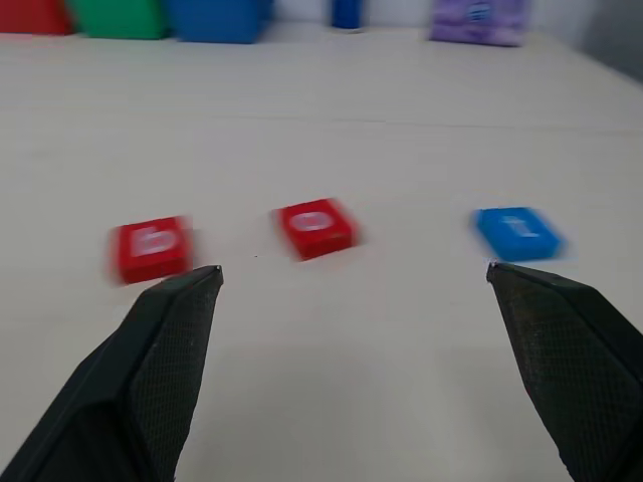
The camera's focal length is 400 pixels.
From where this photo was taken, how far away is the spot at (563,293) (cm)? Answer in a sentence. From the viewpoint of this photo, the spot at (563,293) is 7.4 cm away.
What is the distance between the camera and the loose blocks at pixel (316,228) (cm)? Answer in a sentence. The distance from the camera to the loose blocks at pixel (316,228) comes out to 19.4 cm.
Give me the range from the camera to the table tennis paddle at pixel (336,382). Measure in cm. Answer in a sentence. I don't see the table tennis paddle anywhere in the frame.
